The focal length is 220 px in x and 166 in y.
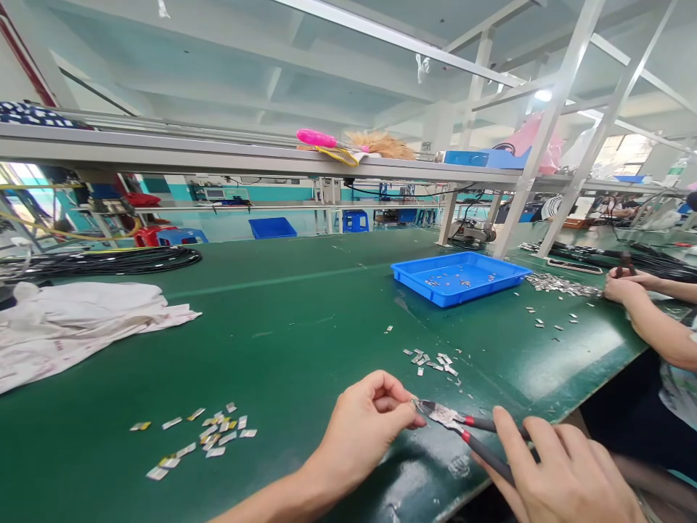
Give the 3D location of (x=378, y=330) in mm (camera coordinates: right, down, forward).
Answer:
(64, 190, 460)

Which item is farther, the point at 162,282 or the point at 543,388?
the point at 162,282

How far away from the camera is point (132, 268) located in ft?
2.844

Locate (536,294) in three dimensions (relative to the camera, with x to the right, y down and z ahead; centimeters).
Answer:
(53.9, 12.6, 56.5)

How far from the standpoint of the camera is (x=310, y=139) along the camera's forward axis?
0.979 feet

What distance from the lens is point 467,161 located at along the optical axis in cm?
60.9

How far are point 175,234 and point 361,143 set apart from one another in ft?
8.773

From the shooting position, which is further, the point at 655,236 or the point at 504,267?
the point at 655,236

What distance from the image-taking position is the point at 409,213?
4.920 meters

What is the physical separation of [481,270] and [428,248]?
1.291ft

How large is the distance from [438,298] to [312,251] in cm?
61.2

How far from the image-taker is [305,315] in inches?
20.94

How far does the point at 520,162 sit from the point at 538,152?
5.7cm

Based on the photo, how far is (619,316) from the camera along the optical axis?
1.452 feet

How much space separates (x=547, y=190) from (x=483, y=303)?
77.5 cm

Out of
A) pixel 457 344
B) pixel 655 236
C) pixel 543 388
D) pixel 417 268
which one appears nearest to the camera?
pixel 543 388

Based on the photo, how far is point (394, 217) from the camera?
5.036 metres

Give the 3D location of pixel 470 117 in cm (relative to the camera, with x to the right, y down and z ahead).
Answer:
(45.4, -71.3, 77.0)

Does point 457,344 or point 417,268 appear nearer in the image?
point 457,344

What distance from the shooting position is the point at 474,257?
0.795 meters

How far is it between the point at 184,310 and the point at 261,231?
2730mm

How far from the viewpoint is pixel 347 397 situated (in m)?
0.229

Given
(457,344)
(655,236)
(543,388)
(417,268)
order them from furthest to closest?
(655,236), (417,268), (457,344), (543,388)
